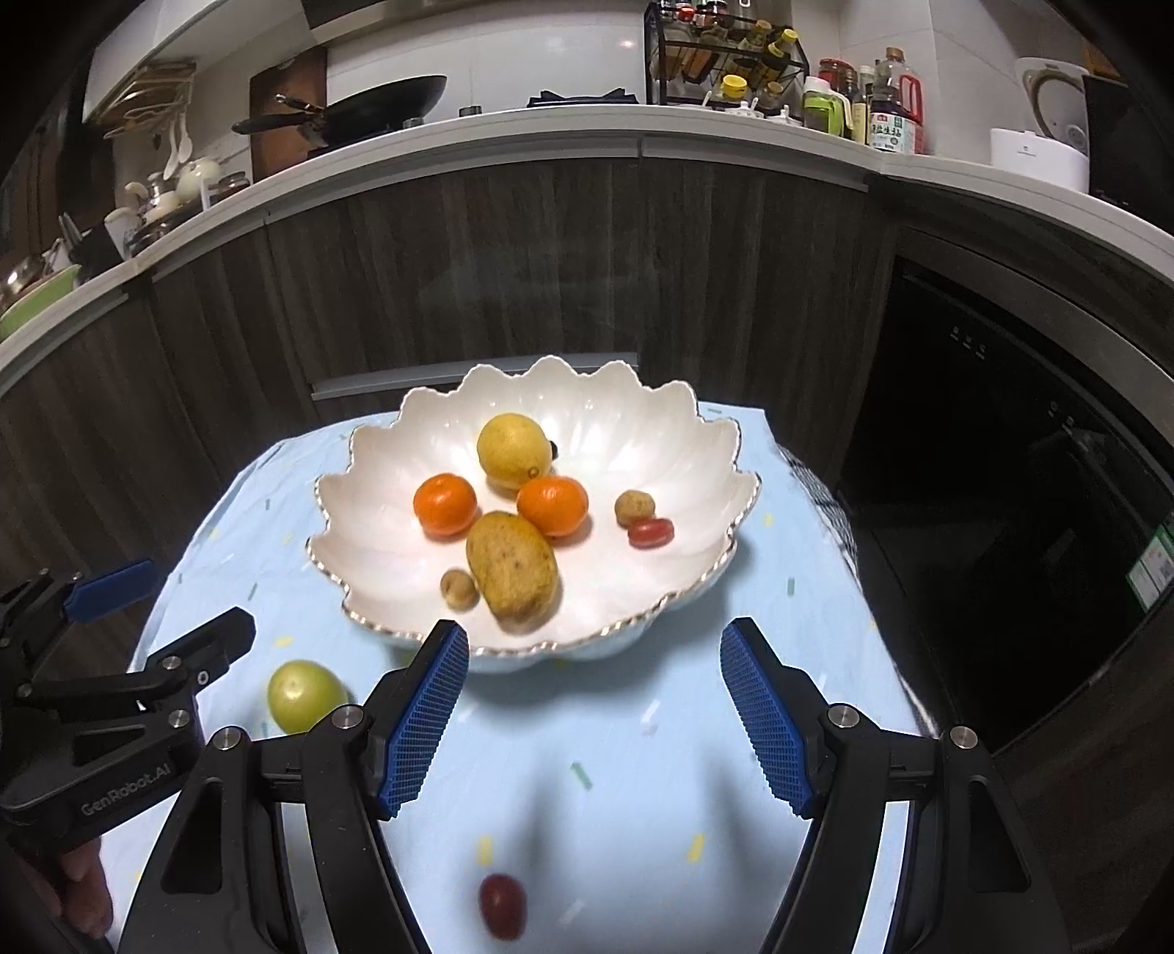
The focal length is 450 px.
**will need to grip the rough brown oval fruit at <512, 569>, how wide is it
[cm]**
roughly 4.8cm

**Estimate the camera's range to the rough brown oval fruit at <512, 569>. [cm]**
Roughly 24.5cm.

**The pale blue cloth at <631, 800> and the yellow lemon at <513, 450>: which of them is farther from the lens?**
The yellow lemon is further.

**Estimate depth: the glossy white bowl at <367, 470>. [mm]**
That's 306mm.

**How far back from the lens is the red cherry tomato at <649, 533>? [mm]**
I'd estimate 292mm.

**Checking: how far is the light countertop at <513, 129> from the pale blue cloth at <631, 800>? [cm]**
Roughly 68.2cm.

